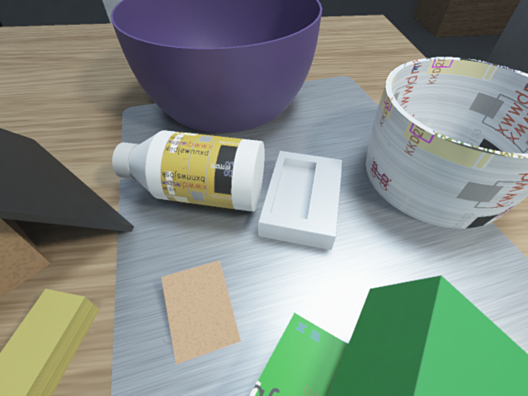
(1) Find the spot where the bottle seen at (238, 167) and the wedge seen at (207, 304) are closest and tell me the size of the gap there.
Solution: Around 4.4 cm.
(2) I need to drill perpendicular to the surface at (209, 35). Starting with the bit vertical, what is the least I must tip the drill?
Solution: Around 73 deg.
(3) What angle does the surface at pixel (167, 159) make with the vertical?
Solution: Around 55 deg.
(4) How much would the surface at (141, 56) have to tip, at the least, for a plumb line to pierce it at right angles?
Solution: Around 88 deg.
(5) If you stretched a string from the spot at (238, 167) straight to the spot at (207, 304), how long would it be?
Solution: Around 9.5 cm.
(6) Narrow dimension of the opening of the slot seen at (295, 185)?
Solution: Around 2.9 cm.
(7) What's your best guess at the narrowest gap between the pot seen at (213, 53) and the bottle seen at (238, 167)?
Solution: Around 3.9 cm.
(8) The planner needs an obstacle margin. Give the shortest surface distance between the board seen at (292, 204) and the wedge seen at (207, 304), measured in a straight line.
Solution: Around 3.9 cm.
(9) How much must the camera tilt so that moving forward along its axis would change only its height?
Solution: Around 41 deg.
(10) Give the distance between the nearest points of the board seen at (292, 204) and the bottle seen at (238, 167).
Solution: Around 0.7 cm.
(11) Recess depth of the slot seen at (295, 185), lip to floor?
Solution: Around 0.9 cm.
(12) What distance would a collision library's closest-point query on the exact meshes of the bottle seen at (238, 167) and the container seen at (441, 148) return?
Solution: Around 9.4 cm.
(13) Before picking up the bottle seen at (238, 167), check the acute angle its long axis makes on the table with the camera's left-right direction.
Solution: Around 10 deg.
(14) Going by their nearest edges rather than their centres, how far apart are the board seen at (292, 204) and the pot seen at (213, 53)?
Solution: Around 4.9 cm.
